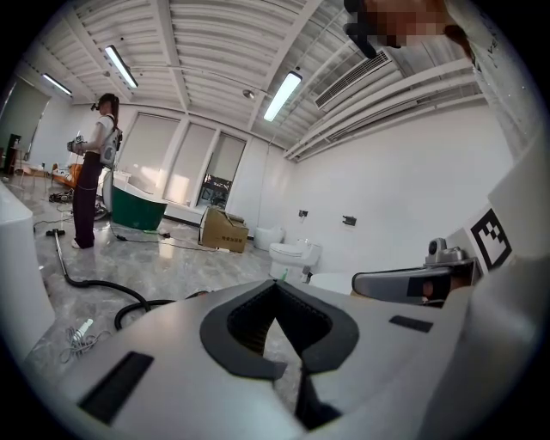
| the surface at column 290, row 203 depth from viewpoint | 324 centimeters |
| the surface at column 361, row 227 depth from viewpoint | 146 centimeters |
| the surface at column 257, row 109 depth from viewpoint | 207 centimeters |
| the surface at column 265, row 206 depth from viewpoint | 348 centimeters |
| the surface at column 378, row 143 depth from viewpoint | 138 centimeters |
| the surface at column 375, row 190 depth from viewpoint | 138 centimeters |
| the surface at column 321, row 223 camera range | 212 centimeters |
